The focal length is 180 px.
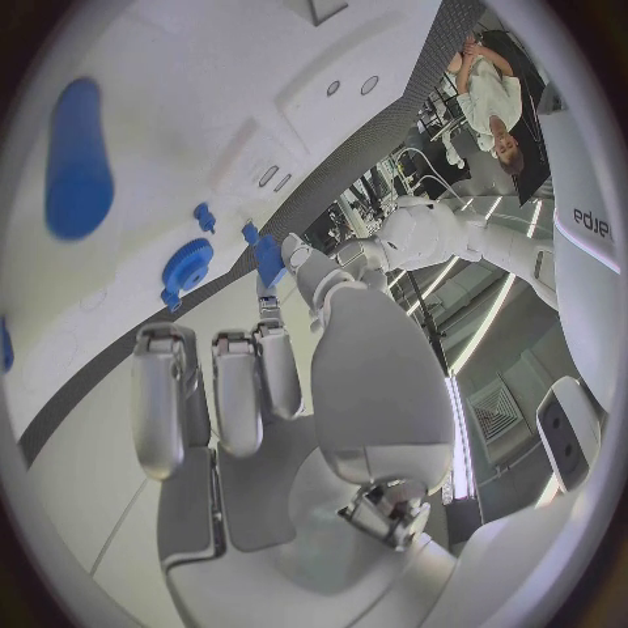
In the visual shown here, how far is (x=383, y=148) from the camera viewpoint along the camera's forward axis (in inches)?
15.28

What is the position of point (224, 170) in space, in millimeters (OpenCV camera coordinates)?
(-61, -85, 106)

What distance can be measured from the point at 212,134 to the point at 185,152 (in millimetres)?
18

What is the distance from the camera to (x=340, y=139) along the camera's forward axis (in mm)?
191

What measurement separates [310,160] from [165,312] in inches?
10.96

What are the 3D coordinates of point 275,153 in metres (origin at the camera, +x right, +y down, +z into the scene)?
(-0.029, -0.115, 0.132)

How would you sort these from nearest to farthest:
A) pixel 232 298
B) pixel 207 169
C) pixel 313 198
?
pixel 207 169
pixel 313 198
pixel 232 298

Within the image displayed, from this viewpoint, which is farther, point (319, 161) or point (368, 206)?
point (368, 206)

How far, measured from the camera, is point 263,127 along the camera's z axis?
3.83 inches

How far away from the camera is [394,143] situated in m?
0.40

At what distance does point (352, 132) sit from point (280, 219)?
20.3 cm

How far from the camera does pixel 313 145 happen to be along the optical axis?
16.6cm

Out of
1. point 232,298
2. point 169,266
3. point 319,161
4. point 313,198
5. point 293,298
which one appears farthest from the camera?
point 293,298

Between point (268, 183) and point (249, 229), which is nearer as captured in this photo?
point (268, 183)

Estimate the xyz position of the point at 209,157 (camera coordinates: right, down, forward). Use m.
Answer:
(-0.064, -0.082, 0.088)

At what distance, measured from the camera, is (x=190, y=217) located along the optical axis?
4.82 inches

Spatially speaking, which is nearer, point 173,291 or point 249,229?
point 173,291

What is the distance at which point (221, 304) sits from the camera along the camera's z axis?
1.11m

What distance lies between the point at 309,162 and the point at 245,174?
0.11 meters

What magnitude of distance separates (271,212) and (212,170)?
0.588 ft

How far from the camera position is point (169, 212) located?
0.10 m

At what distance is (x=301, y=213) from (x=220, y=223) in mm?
309

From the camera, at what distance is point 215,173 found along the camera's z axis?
104 millimetres
